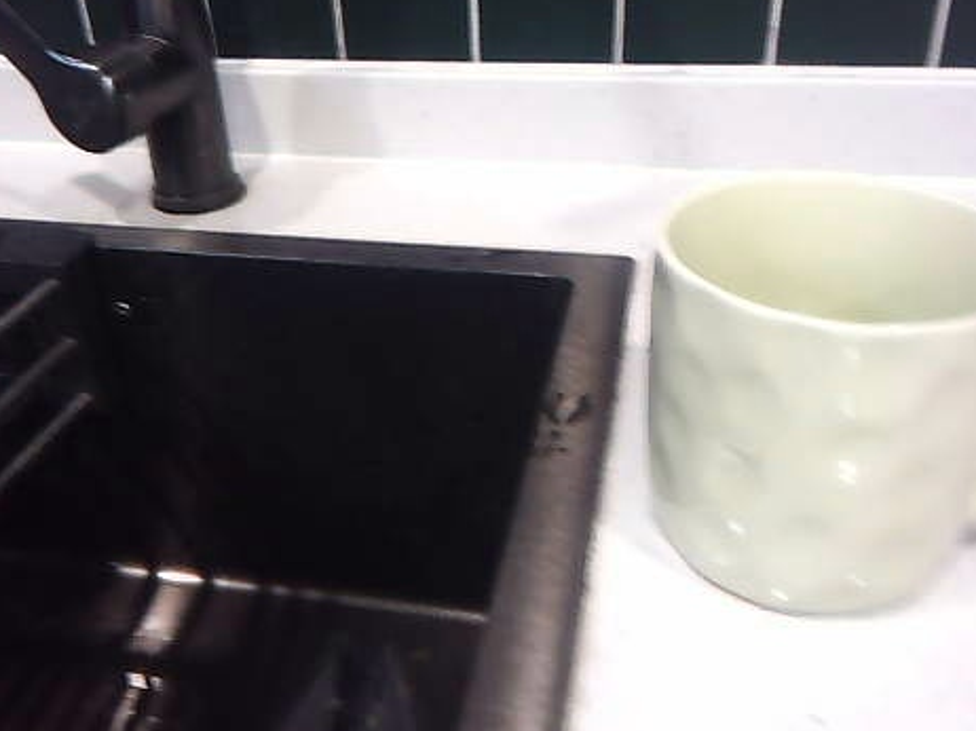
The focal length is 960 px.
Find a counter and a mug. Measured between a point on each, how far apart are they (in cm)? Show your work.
Counter: pixel (789, 713), depth: about 23.0 cm
Mug: pixel (831, 396), depth: about 21.4 cm
Gap in the image plane: about 7.7 cm
Depth gap = 23.0 - 21.4 = 1.6 cm
Distance = sqrt(gap in the image plane^2 + depth gap^2) = sqrt(7.7^2 + 1.6^2) = 7.9 cm
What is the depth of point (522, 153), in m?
0.54
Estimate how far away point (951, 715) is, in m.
0.23
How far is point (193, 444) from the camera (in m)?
0.50
